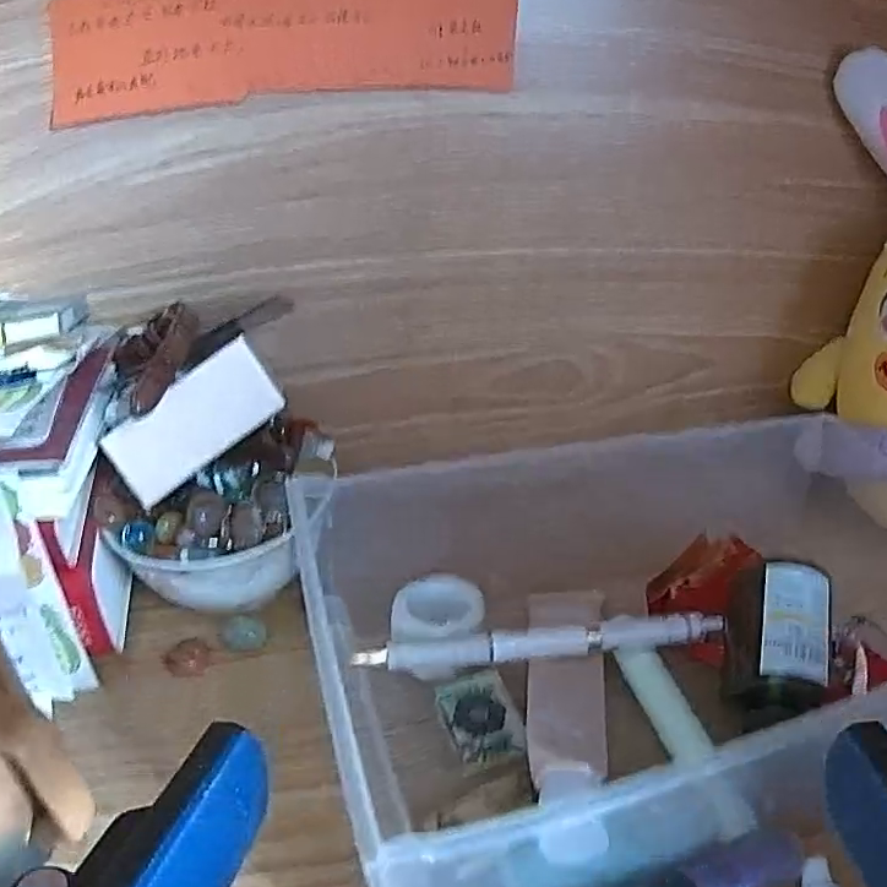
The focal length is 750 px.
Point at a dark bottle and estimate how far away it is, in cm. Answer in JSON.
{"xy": [782, 636], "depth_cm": 25.5}
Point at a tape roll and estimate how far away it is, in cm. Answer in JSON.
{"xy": [439, 608], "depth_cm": 29.5}
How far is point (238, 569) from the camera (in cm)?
27.4
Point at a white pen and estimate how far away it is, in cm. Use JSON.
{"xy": [549, 645], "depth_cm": 27.7}
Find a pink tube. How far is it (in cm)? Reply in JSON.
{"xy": [567, 703], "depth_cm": 26.4}
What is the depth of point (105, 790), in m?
0.23
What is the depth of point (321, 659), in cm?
19.8
